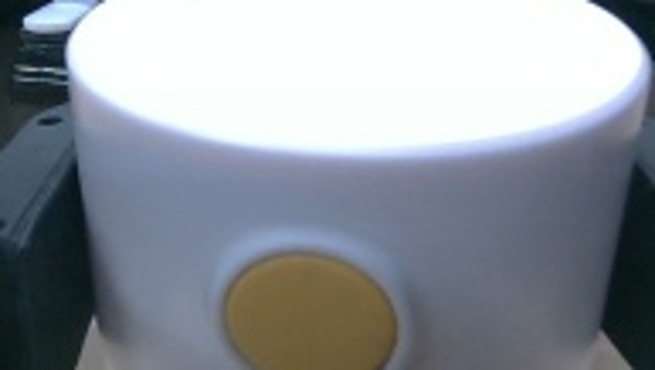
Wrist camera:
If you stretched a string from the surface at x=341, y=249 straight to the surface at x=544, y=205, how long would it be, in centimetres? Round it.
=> It comes to 2 centimeters.
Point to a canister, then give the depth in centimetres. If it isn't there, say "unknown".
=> x=347, y=205, 6 centimeters
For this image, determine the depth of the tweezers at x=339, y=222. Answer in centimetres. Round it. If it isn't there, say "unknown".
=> unknown
